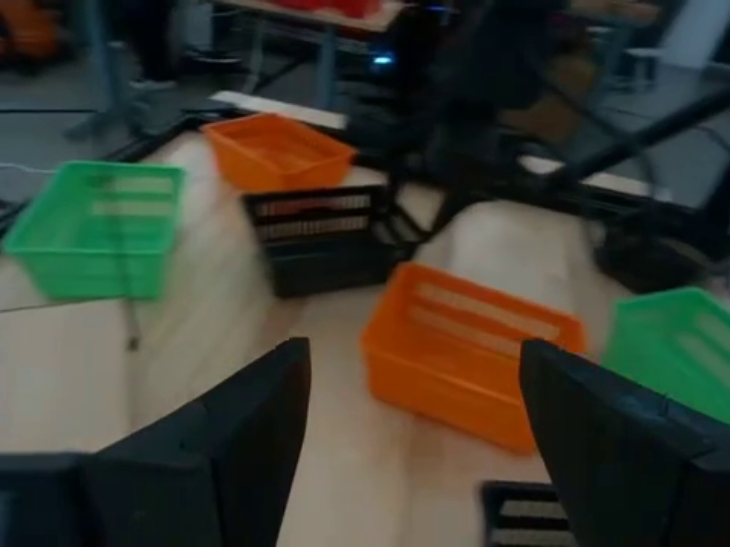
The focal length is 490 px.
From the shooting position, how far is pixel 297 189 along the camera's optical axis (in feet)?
1.792

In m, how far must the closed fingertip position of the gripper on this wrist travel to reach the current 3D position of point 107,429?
0.230

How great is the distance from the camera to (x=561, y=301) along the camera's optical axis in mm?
495

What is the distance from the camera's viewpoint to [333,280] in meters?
0.451

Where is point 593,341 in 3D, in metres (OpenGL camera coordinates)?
(0.213, -0.063, -0.450)

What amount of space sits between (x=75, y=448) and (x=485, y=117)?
341 mm

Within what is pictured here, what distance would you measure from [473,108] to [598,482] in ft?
1.108

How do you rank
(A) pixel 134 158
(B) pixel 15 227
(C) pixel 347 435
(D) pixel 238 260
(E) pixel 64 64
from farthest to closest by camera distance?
(E) pixel 64 64
(A) pixel 134 158
(D) pixel 238 260
(B) pixel 15 227
(C) pixel 347 435

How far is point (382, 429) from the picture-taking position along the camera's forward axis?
34.4 cm

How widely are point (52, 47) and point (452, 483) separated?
4117 millimetres

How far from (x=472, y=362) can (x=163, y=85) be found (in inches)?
136.01

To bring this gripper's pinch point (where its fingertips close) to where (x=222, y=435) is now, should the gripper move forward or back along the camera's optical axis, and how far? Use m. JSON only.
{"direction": "back", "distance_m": 0.046}

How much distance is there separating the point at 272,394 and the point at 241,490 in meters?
0.016

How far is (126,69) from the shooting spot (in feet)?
10.801

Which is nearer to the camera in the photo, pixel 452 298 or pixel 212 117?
pixel 452 298

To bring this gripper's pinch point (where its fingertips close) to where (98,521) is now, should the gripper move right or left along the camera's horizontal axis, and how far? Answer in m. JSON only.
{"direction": "left", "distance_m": 0.033}

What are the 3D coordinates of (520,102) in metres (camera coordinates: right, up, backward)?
(0.102, 0.112, -0.321)

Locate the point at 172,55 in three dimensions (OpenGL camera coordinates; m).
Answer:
(-1.240, 1.409, -3.210)

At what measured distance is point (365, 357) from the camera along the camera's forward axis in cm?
34.0

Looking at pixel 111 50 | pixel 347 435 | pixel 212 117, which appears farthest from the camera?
pixel 111 50

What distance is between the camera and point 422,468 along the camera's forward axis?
0.323 metres

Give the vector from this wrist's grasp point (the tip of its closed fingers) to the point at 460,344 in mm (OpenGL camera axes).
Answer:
(69, -41, -314)

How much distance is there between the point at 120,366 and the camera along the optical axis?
304 mm

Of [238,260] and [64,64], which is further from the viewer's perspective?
[64,64]

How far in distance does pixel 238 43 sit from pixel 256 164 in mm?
3501

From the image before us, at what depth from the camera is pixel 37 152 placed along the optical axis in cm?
246.6
